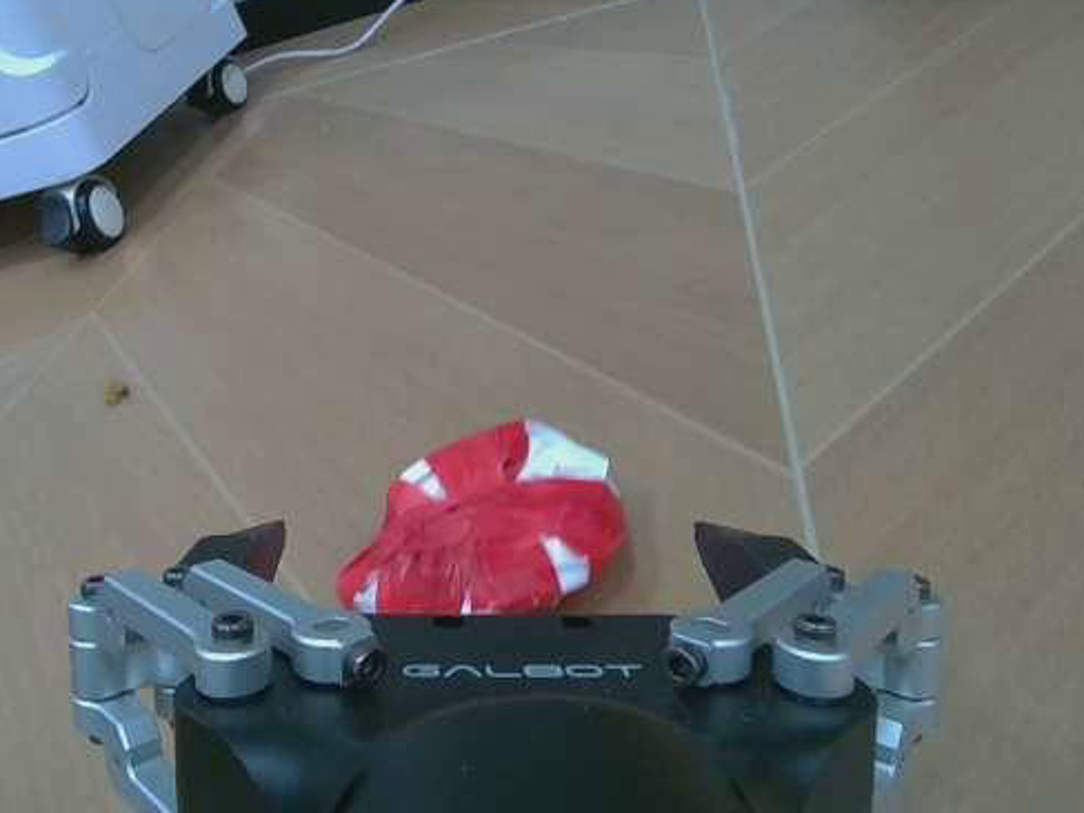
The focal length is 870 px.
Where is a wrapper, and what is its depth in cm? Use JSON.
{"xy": [494, 516], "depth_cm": 25.5}
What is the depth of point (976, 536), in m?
0.24
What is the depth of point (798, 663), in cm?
11.7
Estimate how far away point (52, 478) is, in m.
0.41
